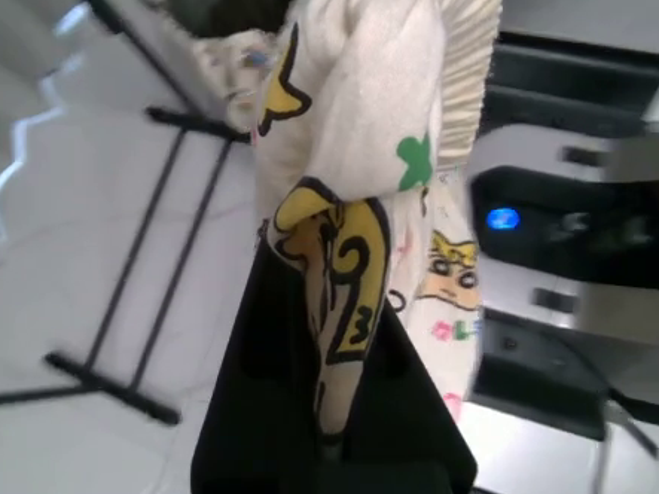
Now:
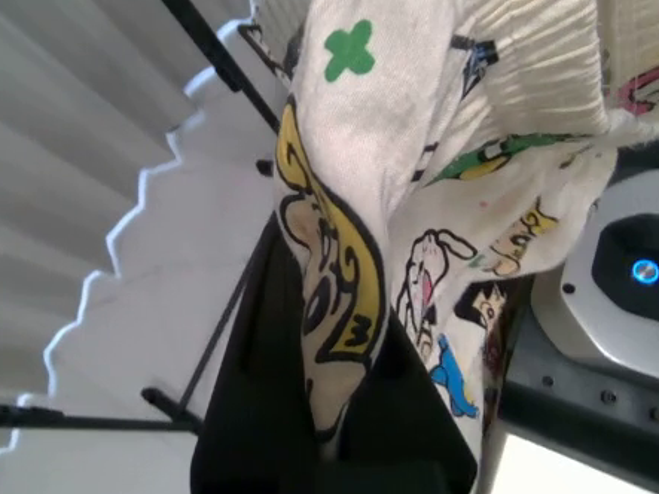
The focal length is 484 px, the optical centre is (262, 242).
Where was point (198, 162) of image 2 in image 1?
[79, 110]
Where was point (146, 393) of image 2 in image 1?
[50, 357]
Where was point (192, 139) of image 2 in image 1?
[70, 85]
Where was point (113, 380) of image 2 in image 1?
[10, 349]
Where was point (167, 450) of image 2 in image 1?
[79, 416]
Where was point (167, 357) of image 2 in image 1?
[66, 318]
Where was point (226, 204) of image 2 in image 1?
[116, 155]
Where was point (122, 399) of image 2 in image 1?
[23, 368]
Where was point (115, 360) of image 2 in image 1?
[9, 329]
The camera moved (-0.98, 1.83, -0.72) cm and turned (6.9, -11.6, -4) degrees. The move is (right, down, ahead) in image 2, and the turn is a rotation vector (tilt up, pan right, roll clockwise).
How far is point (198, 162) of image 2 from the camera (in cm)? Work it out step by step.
Same point in image 1: (79, 110)
Lens distortion: small
Without the rotation = (79, 110) rotated by (-6.9, 11.6, 4) degrees = (194, 168)
Shift in y = 168 − 162 = 6 px, too small to triangulate
Estimated depth ≈ 156.6 cm
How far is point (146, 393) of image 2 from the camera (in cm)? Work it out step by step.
Same point in image 1: (50, 357)
Lens distortion: small
Without the rotation = (50, 357) rotated by (-6.9, 11.6, 4) degrees = (145, 399)
Shift in y = 399 − 393 = 6 px, too small to triangulate
Estimated depth ≈ 129.7 cm
